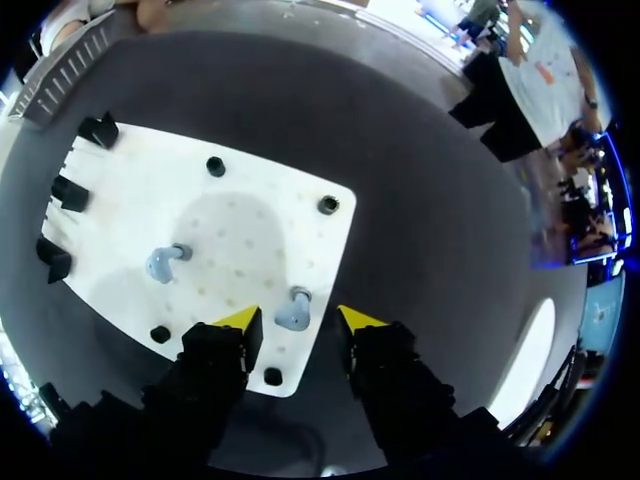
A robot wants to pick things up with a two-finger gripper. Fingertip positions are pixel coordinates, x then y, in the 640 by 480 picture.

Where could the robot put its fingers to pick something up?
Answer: [[171, 212], [185, 316]]

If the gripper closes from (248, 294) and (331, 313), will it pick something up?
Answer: Yes

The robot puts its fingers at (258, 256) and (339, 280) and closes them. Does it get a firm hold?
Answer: No

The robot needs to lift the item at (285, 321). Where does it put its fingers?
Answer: [[276, 285], [312, 330]]

